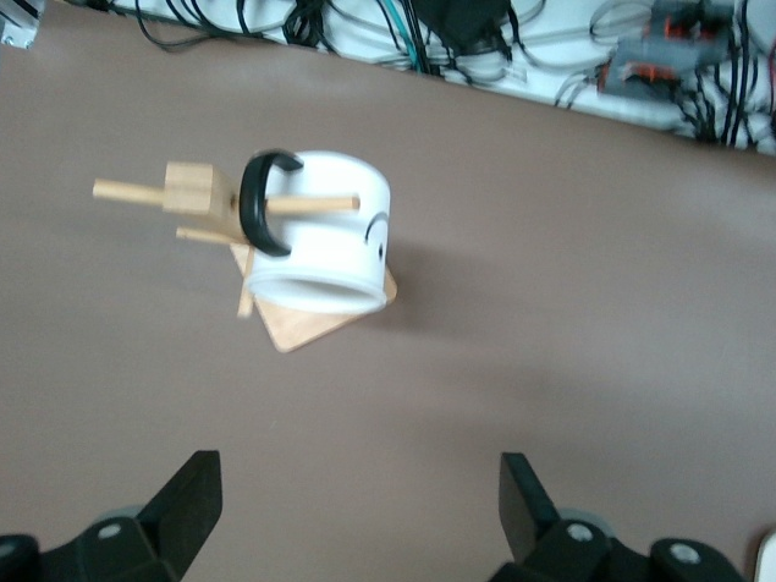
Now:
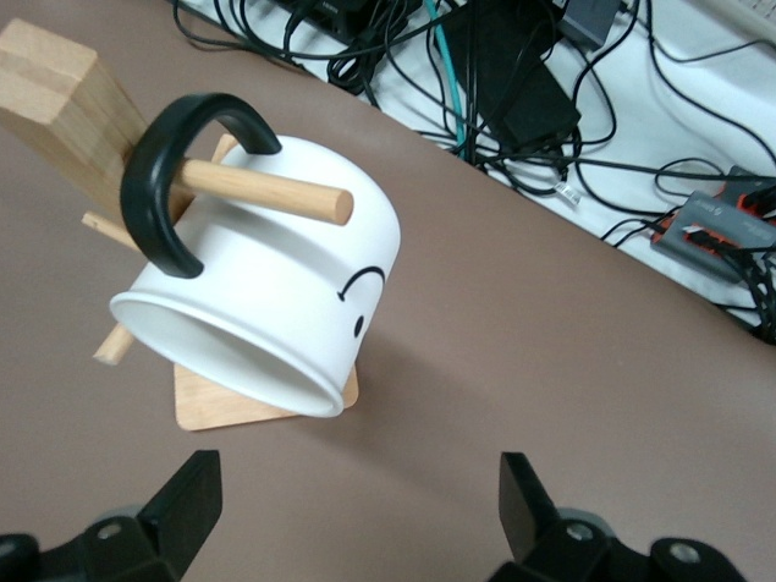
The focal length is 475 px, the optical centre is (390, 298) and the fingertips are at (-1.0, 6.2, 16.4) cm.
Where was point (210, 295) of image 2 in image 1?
[298, 262]
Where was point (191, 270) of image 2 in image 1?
[286, 252]
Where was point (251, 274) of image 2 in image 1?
[316, 243]
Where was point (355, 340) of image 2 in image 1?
[381, 259]
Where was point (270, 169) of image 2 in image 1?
[302, 179]
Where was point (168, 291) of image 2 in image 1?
[274, 267]
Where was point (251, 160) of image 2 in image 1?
[288, 175]
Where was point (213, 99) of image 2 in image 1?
[268, 157]
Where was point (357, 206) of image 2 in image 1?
[362, 194]
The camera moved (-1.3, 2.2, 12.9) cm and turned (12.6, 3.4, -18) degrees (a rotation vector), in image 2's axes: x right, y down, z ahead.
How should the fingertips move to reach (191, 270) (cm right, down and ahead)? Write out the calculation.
Match in image 1: (286, 252)
Lens distortion: small
Without the rotation = (286, 252) rotated by (-12.6, -3.4, 18) degrees = (260, 321)
Disparity in x = 260 - 191 = 69 px
Pixels from centre = 260 - 390 = -130 px
Depth = (focal length * move right - pixels from centre * move ahead) / disparity = (475 * (-1.3) - (-130) * 12.9) / 69 = (-617.5 - (-1677)) / 69 = 1059.5 / 69 = 15.4 cm
Right of the camera = (x - centre x) * depth / focal length = (191 - 390) * 15.4 / 475 = -6.5 cm
Down from the camera = (y - centre y) * depth / focal length = (270 - 298) * 15.4 / 475 = -0.9 cm
Offset = (right, down, depth) - fingertips = (-6.5, -0.9, 15.4) - (-1.0, 6.2, 16.4) = (-5.5, -7.1, -1.0) cm
Between the fingers? no
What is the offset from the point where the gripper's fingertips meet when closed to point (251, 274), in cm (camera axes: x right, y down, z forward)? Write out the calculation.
Match in image 1: (316, 243)
Lens distortion: small
Without the rotation = (316, 243) rotated by (-12.6, -3.4, 18) degrees = (292, 321)
Disparity in y = 321 - 274 = 47 px
Pixels from centre = 321 - 298 = 23 px
Depth = (focal length * move down - pixels from centre * move ahead) / disparity = (475 * 2.2 - 23 * 12.9) / 47 = (1045 - 296.7) / 47 = 748.3 / 47 = 15.9 cm
Right of the camera = (x - centre x) * depth / focal length = (251 - 390) * 15.9 / 475 = -4.7 cm
Down from the camera = (y - centre y) * depth / focal length = (274 - 298) * 15.9 / 475 = -0.8 cm
Offset = (right, down, depth) - fingertips = (-4.7, -0.8, 15.9) - (-1.0, 6.2, 16.4) = (-3.7, -7.0, -0.5) cm
Between the fingers? no
